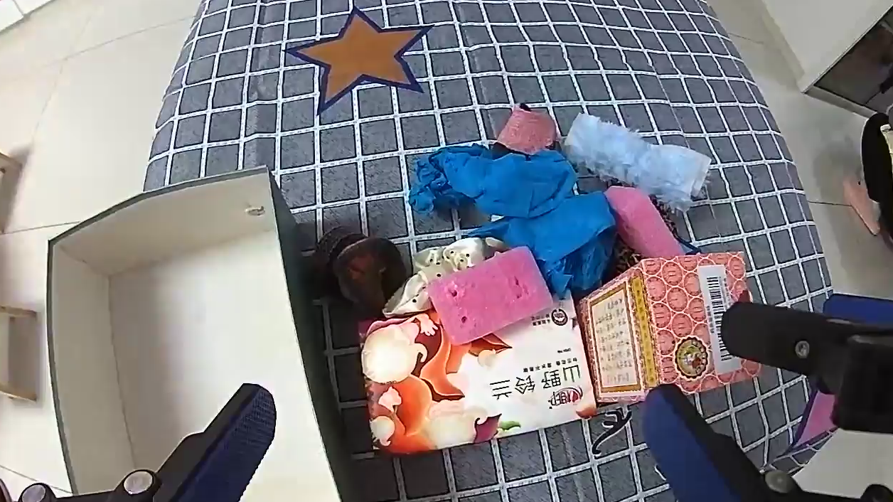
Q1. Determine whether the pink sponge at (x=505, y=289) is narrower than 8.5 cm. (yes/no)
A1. yes

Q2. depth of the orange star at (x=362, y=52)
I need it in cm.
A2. around 43 cm

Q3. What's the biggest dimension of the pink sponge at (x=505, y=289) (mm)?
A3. around 73 mm

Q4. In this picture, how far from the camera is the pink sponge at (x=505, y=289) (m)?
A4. around 0.28 m

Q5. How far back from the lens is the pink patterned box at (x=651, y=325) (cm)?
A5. around 22 cm

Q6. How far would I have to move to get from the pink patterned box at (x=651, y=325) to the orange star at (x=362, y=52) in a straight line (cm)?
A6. around 40 cm

